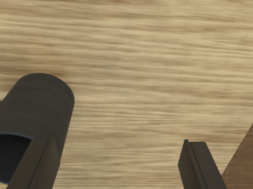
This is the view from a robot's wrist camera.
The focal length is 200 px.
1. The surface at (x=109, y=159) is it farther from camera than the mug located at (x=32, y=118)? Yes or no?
yes
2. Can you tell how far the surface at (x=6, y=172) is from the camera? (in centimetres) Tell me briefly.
Looking through the camera, the surface at (x=6, y=172) is about 17.2cm away.
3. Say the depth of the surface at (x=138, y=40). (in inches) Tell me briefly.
The distance from the camera to the surface at (x=138, y=40) is 7.5in.
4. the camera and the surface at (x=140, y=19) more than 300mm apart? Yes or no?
no
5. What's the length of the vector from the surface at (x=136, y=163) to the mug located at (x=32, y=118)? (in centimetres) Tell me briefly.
Measured in 3D, the distance from the surface at (x=136, y=163) to the mug located at (x=32, y=118) is 19.2cm.
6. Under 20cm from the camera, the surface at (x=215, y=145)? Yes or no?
no
